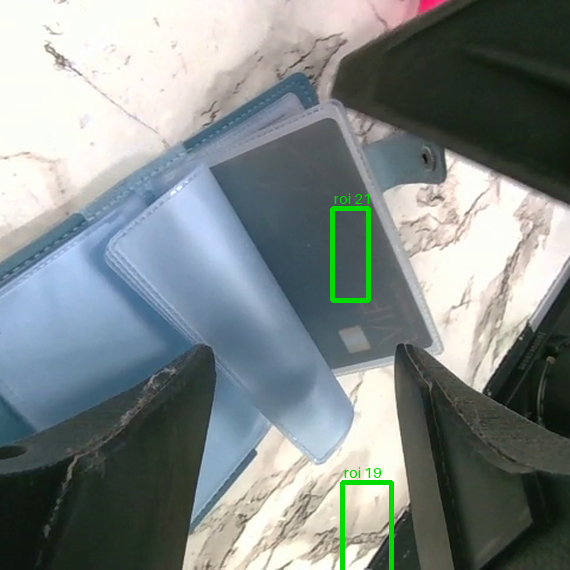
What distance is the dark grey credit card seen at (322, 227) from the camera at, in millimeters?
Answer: 152 mm
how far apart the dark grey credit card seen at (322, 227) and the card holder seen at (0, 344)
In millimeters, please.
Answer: 92 mm
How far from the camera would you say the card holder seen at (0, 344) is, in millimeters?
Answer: 133 mm
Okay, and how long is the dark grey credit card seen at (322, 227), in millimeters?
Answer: 81 mm
